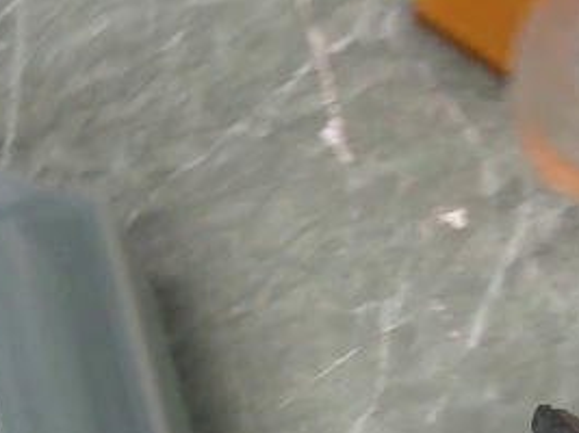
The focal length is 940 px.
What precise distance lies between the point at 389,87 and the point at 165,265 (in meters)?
0.157

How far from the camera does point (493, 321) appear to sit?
48.2cm

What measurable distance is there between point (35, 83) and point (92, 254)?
19.8cm

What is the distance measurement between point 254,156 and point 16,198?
18.7 centimetres

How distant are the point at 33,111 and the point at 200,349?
17.4cm

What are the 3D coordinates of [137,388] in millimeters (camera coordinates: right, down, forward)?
(-63, 72, 385)

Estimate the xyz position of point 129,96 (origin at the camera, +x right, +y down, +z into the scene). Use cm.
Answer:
(-9.2, -6.7, 54.6)

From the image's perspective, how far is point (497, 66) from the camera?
0.496 m

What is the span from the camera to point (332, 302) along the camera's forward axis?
498 mm

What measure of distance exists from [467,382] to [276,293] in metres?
0.111

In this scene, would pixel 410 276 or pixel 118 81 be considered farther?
pixel 118 81

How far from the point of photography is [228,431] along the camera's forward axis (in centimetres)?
48.9

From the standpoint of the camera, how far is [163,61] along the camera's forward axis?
0.549 metres

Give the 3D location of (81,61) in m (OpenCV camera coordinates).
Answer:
(-0.121, -0.089, 0.557)

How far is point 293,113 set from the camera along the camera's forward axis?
528 mm

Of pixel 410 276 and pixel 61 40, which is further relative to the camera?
pixel 61 40

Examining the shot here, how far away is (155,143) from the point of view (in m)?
0.537

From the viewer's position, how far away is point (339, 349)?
1.610ft

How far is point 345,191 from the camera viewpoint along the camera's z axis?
512mm

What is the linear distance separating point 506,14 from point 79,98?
0.796ft
